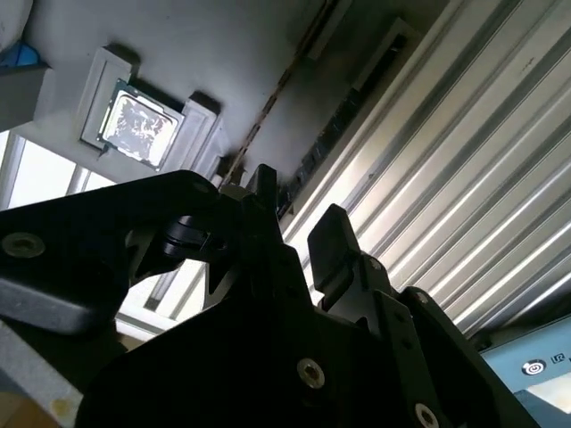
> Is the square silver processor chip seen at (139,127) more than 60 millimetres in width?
nope
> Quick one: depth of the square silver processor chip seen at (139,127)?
approx. 18.9 centimetres
